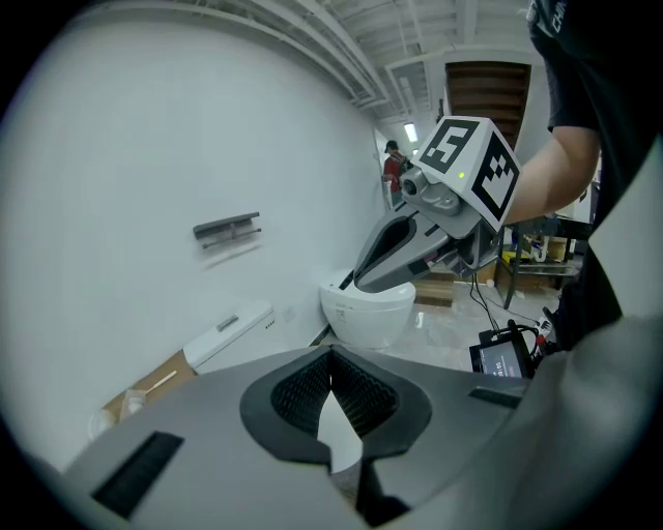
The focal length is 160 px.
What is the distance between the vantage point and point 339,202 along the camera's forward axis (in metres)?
1.44

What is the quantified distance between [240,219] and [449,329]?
1.63m

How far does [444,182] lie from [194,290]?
82.6 centimetres

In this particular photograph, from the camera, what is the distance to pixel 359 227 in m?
1.83

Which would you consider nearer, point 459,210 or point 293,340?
point 459,210

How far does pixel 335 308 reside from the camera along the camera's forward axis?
1075mm

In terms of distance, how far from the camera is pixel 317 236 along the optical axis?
120.4cm

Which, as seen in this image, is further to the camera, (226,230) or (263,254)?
(263,254)

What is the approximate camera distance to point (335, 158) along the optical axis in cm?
136.0

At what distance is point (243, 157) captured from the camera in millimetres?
674

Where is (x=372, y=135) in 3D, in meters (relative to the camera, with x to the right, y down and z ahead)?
(0.729, -2.367, 2.276)

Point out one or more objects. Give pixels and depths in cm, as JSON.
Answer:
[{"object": "tank", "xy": [228, 329], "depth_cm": 47.4}]

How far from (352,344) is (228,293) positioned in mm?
977

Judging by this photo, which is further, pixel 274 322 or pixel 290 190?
pixel 290 190

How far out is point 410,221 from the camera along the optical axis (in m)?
0.14

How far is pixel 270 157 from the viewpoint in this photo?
81.0cm

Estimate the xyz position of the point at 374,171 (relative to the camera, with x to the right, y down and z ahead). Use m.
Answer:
(0.694, -1.553, 2.269)

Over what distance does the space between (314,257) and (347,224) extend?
625 millimetres
